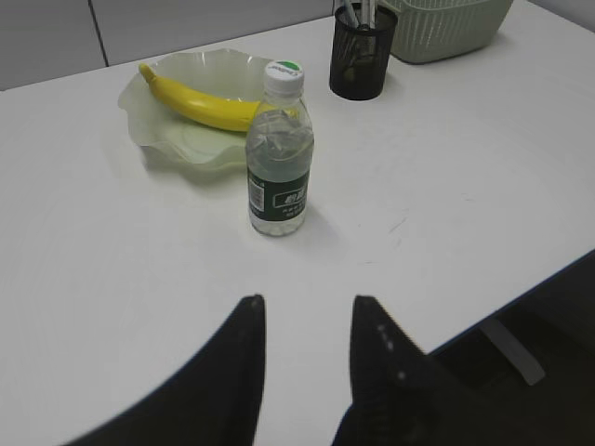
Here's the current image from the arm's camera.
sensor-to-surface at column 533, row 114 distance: 62.2 cm.
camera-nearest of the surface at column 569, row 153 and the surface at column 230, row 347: The surface at column 230, row 347.
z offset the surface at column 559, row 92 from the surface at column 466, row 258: 22.1 cm.
